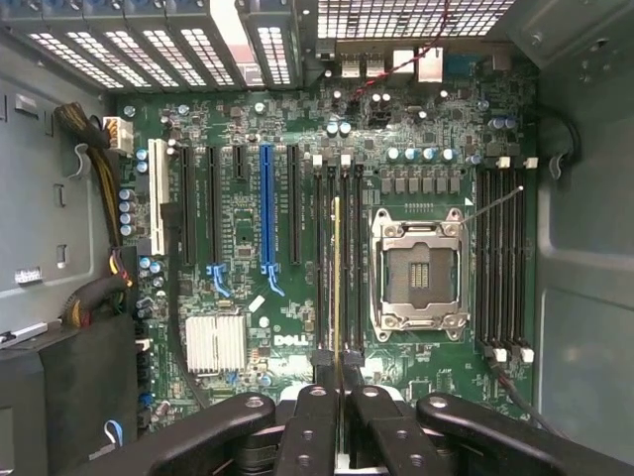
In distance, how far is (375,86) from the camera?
0.971 ft

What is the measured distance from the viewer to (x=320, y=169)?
0.288m

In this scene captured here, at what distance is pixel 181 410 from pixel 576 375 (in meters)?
0.291

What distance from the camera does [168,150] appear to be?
0.290 metres

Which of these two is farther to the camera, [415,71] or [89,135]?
[415,71]

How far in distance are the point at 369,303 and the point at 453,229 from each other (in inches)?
3.37

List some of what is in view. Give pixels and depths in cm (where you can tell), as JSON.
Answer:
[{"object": "ram", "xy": [337, 288]}, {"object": "motherboard", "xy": [240, 283], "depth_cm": 30.5}]

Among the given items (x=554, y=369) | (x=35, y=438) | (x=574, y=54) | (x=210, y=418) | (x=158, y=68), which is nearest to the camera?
(x=210, y=418)

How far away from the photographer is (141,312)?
295 millimetres

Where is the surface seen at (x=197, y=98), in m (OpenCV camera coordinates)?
(-0.091, -0.111, 0.299)

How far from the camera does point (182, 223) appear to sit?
0.970 feet

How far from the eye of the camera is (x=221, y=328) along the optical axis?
0.299 m

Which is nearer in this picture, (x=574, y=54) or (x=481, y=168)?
(x=574, y=54)

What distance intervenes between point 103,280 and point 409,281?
214 mm

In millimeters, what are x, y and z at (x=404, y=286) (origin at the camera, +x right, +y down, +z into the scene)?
(69, 33, 302)

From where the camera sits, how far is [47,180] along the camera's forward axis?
0.764 ft

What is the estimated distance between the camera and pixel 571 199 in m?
0.269

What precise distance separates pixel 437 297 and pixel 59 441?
0.256m
